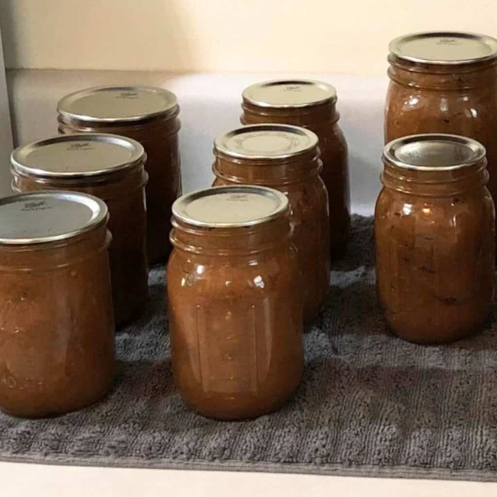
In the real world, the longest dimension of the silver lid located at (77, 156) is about 8.7 centimetres.
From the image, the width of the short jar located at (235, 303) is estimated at 7.7 centimetres.
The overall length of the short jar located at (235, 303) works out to 13.4 centimetres.
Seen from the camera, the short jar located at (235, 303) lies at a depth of 93.7 centimetres.
